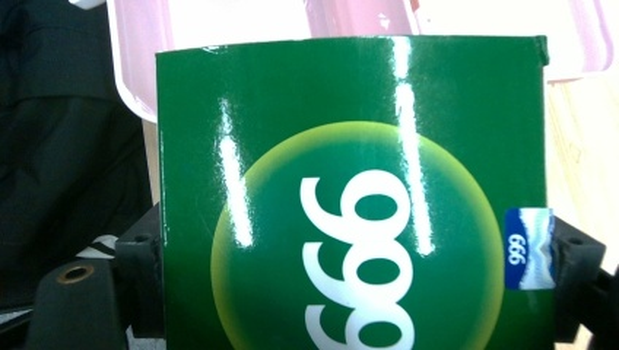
Find the depth of the surface at (537,296). I need it in centimetres. About 6.6 cm.
Give the pixel coordinates of the green carton. If it isn't there, say 'unknown'. (351,197)
